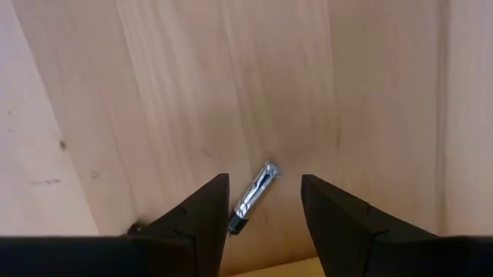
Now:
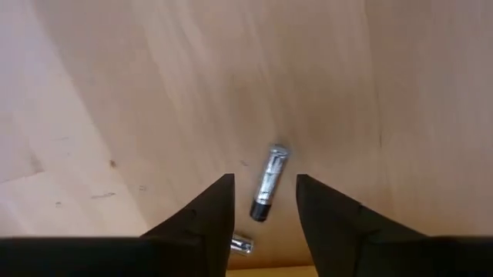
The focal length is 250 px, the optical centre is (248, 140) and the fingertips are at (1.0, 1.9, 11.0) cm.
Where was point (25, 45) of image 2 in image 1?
out of view
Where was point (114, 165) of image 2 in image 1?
[64, 148]
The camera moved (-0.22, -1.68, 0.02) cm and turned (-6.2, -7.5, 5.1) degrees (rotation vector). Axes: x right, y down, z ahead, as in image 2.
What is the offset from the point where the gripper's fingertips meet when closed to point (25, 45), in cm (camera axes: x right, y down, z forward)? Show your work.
In image 1: out of view, so can't triangulate
Depth ≈ 11.9 cm
Right of the camera ≈ -10.8 cm
Down from the camera ≈ -4.6 cm
Offset = (right, down, depth) - fingertips = (-10.8, -4.6, 11.9) - (1.0, 1.9, 11.0) = (-11.8, -6.5, 0.9) cm
Would closing now pinch that exact spot? no
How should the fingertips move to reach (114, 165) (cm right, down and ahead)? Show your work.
In image 1: (64, 148)
Lens distortion: small
With the camera's turn undone = (64, 148) rotated by (6.2, 7.5, -5.1) degrees = (111, 135)
Parallax in y = 135 - 165 = -30 px
Pixels from centre = 135 - 140 = -5 px
Depth = (focal length × move down - pixels from centre × move ahead) / parallax = (250 × (-1.68) - (-5) × 0.02) / (-30) = (-420 - (-0.1)) / (-30) = -419.9 / (-30) = 14.0 cm
Right of the camera = (x - centre x) × depth / focal length = (114 - 248) × 14.0 / 250 = -7.5 cm
Down from the camera = (y - centre y) × depth / focal length = (165 - 140) × 14.0 / 250 = 1.4 cm
Offset = (right, down, depth) - fingertips = (-7.5, 1.4, 14.0) - (1.0, 1.9, 11.0) = (-8.5, -0.5, 3.0) cm
Would closing now pinch that exact spot? no
